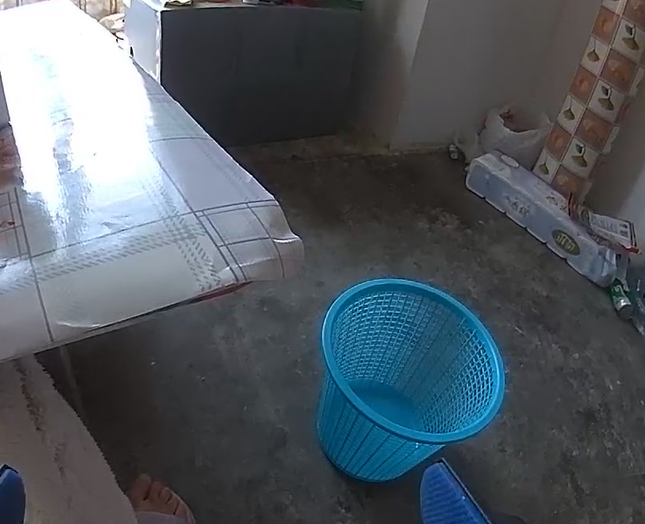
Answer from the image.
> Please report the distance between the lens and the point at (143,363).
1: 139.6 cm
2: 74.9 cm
2
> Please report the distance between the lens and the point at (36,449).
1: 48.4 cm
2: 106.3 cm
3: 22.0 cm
3
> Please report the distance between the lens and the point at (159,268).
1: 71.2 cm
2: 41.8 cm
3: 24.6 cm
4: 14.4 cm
3
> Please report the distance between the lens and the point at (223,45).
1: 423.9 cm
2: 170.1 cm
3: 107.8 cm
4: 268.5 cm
3
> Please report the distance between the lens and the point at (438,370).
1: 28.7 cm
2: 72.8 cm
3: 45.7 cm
2
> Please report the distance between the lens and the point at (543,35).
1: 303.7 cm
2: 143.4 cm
2
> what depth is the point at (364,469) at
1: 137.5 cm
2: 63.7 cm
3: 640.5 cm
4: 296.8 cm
2
